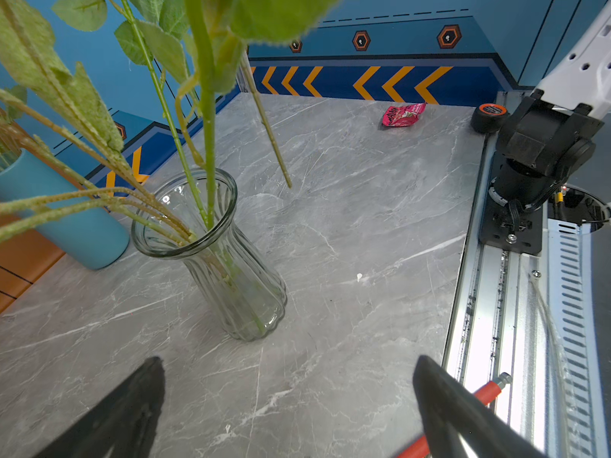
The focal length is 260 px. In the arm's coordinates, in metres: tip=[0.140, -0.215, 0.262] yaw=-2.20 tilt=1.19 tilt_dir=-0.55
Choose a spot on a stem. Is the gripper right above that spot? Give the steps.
Stem: at (193, 186)
Where the gripper would land: (333, 433)
Error right in the image: about -0.106 m
Error up in the image: about 0.174 m
Image right, in the arm's axes = (cos(yaw), sin(yaw)) = (cos(-2.20), sin(-2.20)) = (-0.589, -0.808)
Image up, in the arm's axes = (-sin(yaw), cos(yaw)) = (0.808, -0.589)
Move = error right * image right + error up * image up = -0.106 * (-0.589, -0.808) + 0.174 * (0.808, -0.589) = (0.203, -0.017) m
Target = tip + move = (0.140, -0.215) + (0.203, -0.017) = (0.343, -0.232) m
Distance to move = sqrt(0.203^2 + (-0.017)^2) = 0.204 m
Lined up (within 0.02 m)? 0.204 >= 0.02, so no
